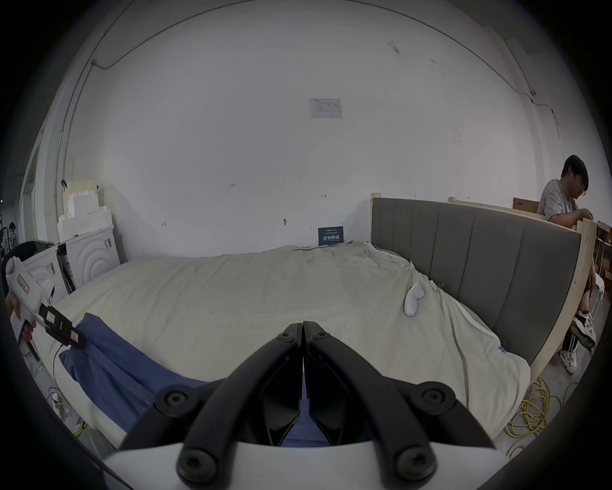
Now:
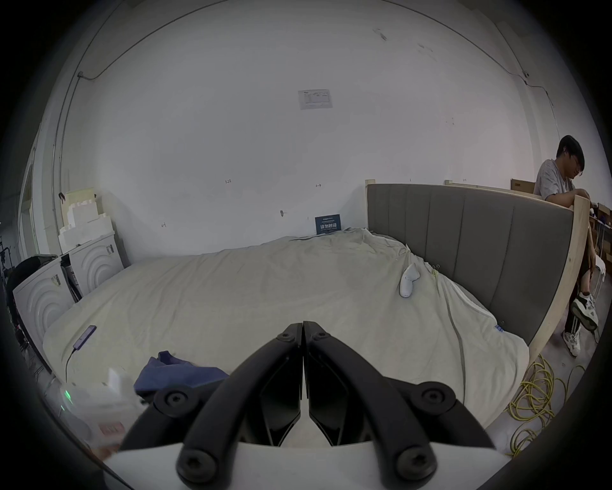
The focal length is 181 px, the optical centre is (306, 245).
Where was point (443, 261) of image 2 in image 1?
[448, 279]
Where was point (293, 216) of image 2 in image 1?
[296, 226]
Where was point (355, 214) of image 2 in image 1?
[359, 227]
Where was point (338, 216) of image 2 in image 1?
[341, 228]
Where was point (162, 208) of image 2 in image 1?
[164, 206]
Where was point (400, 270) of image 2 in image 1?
[405, 288]
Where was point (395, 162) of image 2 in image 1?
[401, 177]
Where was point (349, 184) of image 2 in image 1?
[354, 197]
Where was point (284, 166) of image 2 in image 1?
[291, 174]
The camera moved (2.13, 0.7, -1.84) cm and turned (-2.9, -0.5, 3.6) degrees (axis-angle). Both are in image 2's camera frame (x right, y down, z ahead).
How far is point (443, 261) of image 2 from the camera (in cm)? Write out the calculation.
Match in image 1: (448, 279)
Lens distortion: too large to triangulate
Depth ≈ 47.5 cm
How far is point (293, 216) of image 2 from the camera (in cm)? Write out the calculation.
Match in image 1: (296, 226)
Lens distortion: small
Without the rotation = (296, 226) rotated by (2.9, 0.5, -3.6) degrees = (296, 217)
Disparity in x = 296 - 293 = 3 px, too small to triangulate
Depth ≈ 123.6 cm
